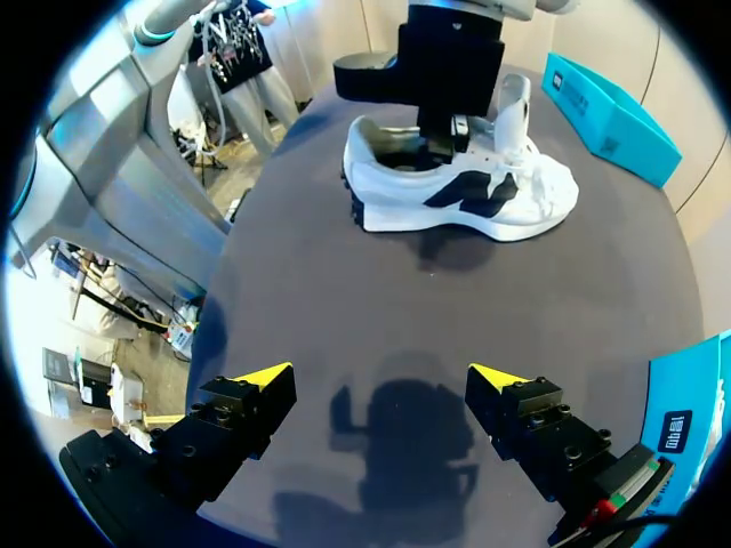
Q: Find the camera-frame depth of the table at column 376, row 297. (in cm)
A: 24.9 cm
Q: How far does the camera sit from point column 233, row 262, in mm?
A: 296 mm
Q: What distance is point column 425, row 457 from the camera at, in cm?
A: 18.1 cm
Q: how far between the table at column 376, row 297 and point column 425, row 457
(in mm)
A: 172 mm
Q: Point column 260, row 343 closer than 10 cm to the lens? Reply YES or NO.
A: NO
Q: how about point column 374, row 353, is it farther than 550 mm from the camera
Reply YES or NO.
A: NO
